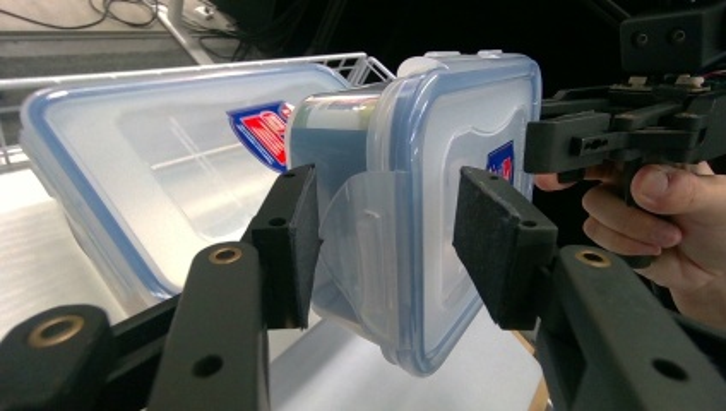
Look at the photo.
I need to know which is nearer the camera, the spot at (221, 297) or the container at (428, 213).
The spot at (221, 297)
The spot at (319, 50) — depth, in centimetres?
162.8 cm
What's the camera depth reading for the spot at (17, 62), in centimetres?
124.4 cm
Estimate how far the container at (428, 213) lies from the spot at (136, 290) in the physical scene. (in centimetres)
11.1 cm
Hey, which is nearer the camera, the spot at (182, 353) or the spot at (136, 290)?
The spot at (182, 353)
Figure out whether the spot at (300, 250) or the spot at (151, 160) is nearer the camera.
The spot at (300, 250)
